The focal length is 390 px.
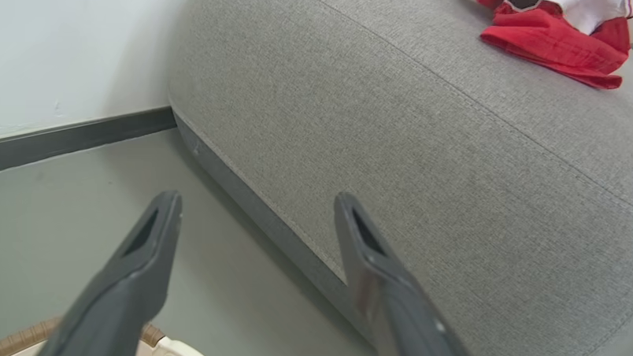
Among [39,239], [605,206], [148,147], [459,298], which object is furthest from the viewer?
[148,147]

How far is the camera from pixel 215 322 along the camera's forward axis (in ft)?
1.404

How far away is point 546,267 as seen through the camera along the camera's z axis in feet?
1.020

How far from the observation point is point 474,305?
1.111 ft

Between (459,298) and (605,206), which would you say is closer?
(605,206)

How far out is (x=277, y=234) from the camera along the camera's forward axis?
460mm

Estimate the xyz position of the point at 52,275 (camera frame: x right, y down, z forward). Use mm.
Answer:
(-285, 106, 371)

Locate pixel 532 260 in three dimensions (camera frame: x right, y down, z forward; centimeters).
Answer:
(16.2, 6.3, 31.3)

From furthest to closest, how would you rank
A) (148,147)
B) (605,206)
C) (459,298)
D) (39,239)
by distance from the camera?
(148,147) → (39,239) → (459,298) → (605,206)

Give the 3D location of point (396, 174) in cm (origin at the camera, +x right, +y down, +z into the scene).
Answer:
(6.9, -0.3, 35.0)

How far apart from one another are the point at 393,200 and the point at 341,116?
0.295ft

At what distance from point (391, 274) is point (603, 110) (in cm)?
35.5

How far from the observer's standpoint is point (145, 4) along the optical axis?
458mm

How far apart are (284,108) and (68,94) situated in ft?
0.985

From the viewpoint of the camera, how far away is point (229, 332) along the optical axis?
0.428m

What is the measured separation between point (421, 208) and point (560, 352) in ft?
0.505

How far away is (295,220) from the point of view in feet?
1.393

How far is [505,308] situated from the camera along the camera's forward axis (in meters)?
0.328

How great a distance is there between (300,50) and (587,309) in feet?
1.040

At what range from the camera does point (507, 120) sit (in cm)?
32.4

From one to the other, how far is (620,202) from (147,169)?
525 mm

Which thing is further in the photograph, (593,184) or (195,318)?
(195,318)
